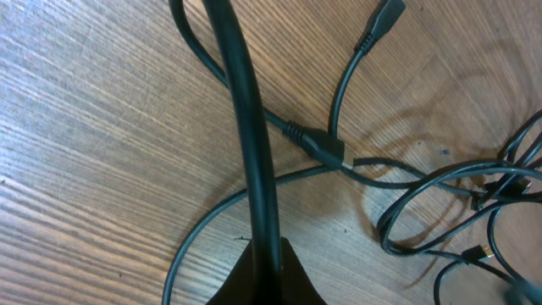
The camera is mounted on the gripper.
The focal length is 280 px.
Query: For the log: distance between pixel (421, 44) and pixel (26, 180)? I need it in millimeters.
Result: 261mm
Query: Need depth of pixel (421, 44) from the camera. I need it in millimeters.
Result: 199mm
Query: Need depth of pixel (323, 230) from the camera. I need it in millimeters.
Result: 228mm
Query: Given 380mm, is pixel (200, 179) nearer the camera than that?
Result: yes
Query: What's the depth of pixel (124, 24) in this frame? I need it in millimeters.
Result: 133mm
